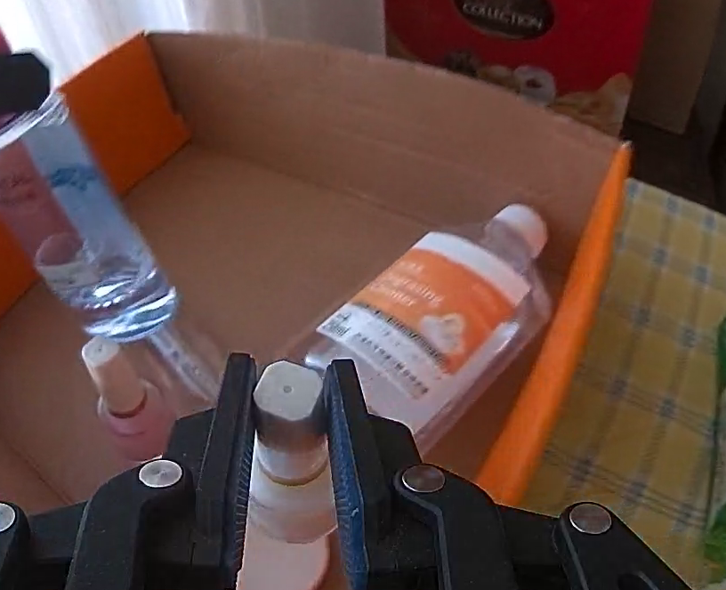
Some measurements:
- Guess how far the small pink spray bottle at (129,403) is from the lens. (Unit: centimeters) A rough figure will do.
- The small pink spray bottle at (129,403) sits about 19 centimeters away.
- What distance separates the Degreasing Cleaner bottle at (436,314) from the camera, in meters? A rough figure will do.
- About 0.22 meters.
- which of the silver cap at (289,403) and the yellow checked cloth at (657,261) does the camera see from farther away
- The yellow checked cloth is further.
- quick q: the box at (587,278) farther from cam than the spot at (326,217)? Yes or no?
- no
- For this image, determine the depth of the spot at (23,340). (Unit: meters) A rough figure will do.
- The camera is 0.27 meters from the spot at (23,340).
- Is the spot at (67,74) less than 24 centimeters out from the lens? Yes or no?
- no
